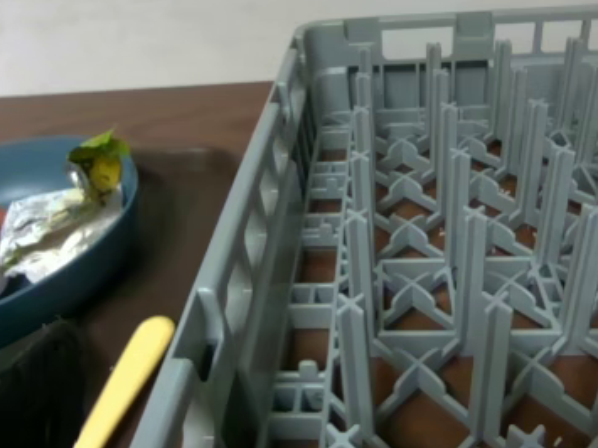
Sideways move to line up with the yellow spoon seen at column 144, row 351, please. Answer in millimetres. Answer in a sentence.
For the fingers to line up with the yellow spoon seen at column 144, row 351, the hand should shift 108 millimetres to the left.
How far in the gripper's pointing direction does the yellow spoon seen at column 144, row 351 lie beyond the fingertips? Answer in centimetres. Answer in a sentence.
Counting only the direction the gripper points, the yellow spoon seen at column 144, row 351 is ahead of the jaw tips by 15.2 centimetres.
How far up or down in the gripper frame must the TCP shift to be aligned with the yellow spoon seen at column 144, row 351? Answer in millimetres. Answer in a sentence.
The up/down offset of the yellow spoon seen at column 144, row 351 from the tool axis, in the gripper's frame, is 141 millimetres down.
